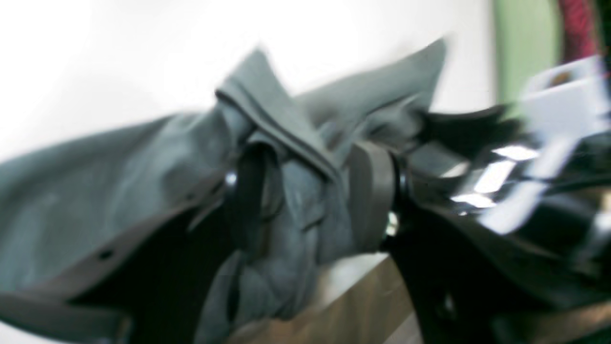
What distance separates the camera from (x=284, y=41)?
0.164 m

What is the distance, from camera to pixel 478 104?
0.302m

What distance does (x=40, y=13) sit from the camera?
10.4 centimetres

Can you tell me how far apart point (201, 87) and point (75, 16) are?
57mm

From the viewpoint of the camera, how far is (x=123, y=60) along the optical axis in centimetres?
12.1

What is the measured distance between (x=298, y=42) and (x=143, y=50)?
0.090 metres

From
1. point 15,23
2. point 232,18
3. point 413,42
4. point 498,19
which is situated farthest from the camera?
point 498,19

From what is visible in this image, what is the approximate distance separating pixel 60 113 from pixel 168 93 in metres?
0.044

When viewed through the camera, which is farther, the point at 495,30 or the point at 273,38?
the point at 495,30

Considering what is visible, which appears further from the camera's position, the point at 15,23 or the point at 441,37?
the point at 441,37

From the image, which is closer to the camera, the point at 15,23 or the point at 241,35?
the point at 15,23

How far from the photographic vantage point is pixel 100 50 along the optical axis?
11.6cm

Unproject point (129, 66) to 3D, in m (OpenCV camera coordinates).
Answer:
(-0.086, -0.051, 0.122)

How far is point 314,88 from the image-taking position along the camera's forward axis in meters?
0.172

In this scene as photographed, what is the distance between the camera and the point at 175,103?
0.129 metres

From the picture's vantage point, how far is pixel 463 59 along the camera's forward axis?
0.279 meters

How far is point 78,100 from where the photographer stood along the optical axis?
0.112 metres

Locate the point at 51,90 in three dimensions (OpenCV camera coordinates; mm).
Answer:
(-109, -35, 106)

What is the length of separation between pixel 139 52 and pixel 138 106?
0.026 meters

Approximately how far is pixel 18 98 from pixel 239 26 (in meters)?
0.106

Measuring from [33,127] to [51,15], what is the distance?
0.159 feet

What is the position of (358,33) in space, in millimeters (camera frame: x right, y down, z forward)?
(36, -108, 197)

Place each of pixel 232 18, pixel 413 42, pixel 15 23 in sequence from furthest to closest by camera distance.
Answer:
pixel 413 42, pixel 232 18, pixel 15 23
